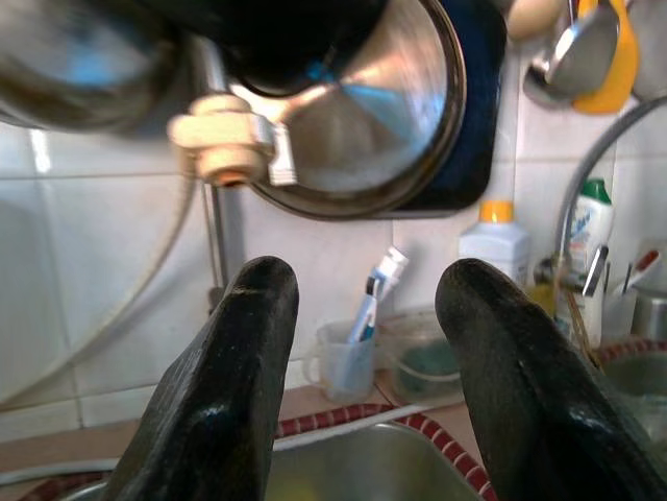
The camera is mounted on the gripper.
What's the distance to the spot at pixel (70, 243) from the camera position? Give it in cm.
42.0
distance camera the spot at pixel (42, 477)
Give it in cm.
38.9
Let me know how far beyond the spot at pixel (258, 293) the spot at pixel (349, 156) sits along the viewing direction. Give it in cm.
34.3
